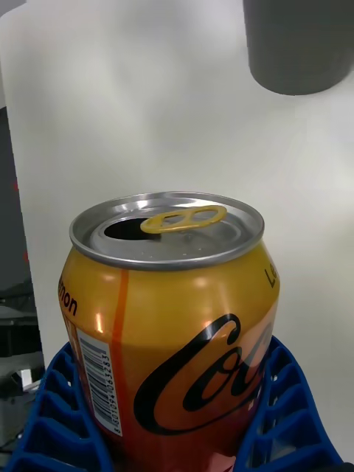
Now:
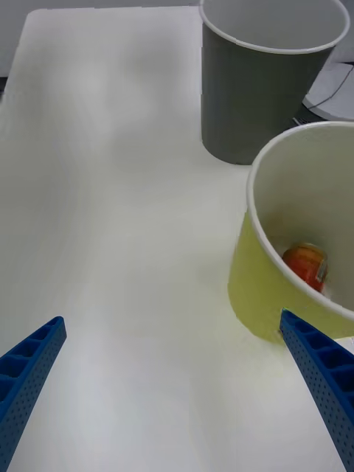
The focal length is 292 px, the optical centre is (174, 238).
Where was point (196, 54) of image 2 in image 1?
out of view
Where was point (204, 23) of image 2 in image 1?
out of view
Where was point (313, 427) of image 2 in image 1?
out of view
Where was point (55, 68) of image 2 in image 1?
[51, 76]
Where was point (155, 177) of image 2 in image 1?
[221, 152]
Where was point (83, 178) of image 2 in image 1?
[138, 186]
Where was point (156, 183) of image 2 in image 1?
[226, 159]
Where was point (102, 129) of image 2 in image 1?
[133, 121]
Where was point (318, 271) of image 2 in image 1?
out of view
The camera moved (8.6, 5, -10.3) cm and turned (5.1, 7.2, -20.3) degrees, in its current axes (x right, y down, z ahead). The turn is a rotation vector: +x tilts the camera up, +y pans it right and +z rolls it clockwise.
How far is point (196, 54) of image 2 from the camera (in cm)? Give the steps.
In image 1: out of view, so can't triangulate
Depth by eye ~ 77.2 cm
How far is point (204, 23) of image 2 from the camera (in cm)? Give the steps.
In image 1: out of view, so can't triangulate
Depth by eye ~ 39.7 cm
